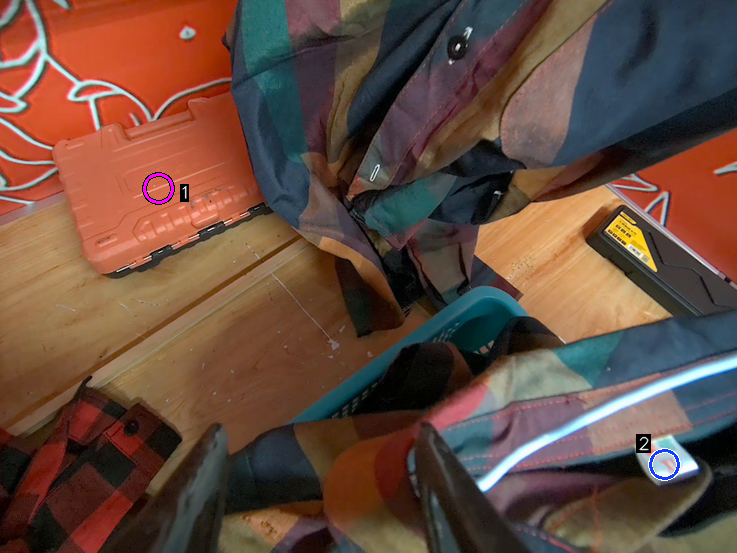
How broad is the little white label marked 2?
1.8cm
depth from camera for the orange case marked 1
39.8cm
